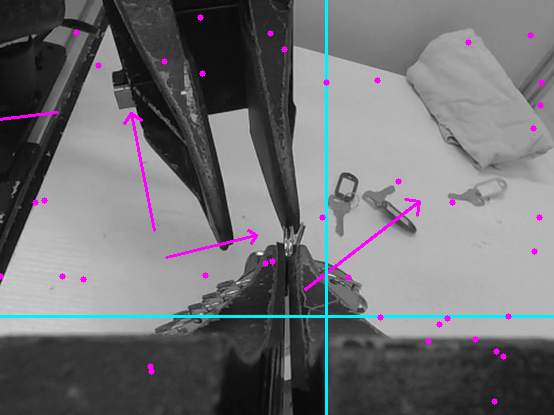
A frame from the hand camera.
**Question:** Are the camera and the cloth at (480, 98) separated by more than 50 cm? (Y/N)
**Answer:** Y

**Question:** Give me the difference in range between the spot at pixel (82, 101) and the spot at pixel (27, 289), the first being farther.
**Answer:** 13.9 cm

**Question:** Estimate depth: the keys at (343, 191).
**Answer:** 48.6 cm

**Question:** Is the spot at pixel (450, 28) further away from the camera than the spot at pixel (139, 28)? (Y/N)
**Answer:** Y

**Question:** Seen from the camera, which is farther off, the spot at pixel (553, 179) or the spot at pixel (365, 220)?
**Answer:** The spot at pixel (553, 179)

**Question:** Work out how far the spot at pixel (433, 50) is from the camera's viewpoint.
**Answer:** 68.4 cm

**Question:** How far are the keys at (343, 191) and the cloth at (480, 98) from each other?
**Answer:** 29.9 cm

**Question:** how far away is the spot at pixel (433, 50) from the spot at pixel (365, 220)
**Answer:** 36.3 cm

